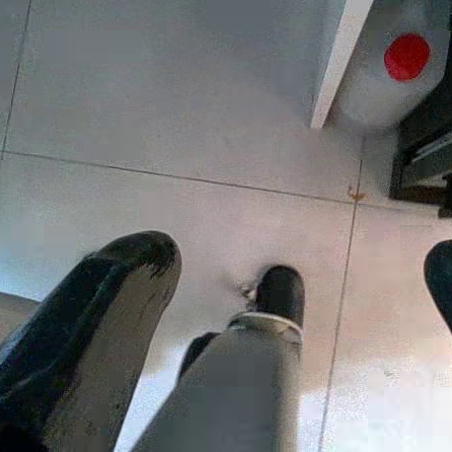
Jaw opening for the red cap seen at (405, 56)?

The span of the red cap seen at (405, 56) from edge to edge is 42 millimetres.

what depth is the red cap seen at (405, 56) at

The red cap seen at (405, 56) has a depth from the camera of 423 millimetres.

